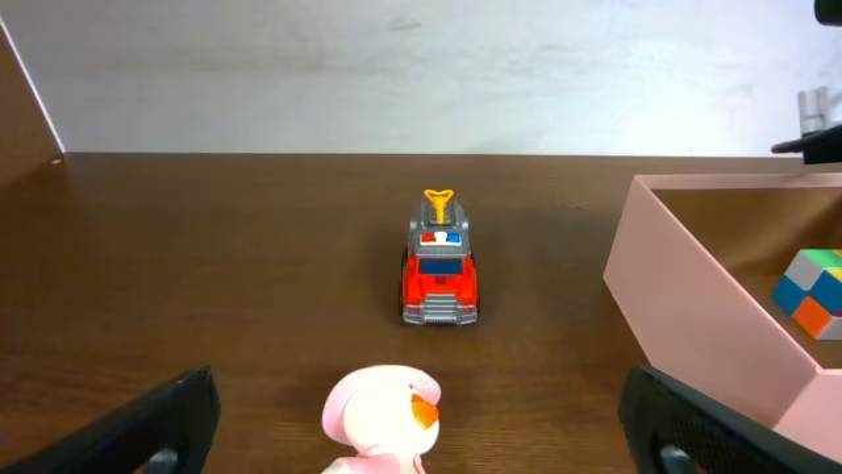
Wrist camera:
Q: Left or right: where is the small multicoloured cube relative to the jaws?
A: right
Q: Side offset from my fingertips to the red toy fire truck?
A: 1.3 centimeters right
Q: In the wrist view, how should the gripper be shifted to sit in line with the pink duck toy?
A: 2.1 centimeters left; 11.3 centimeters down
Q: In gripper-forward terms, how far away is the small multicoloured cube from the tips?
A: 20.9 centimeters
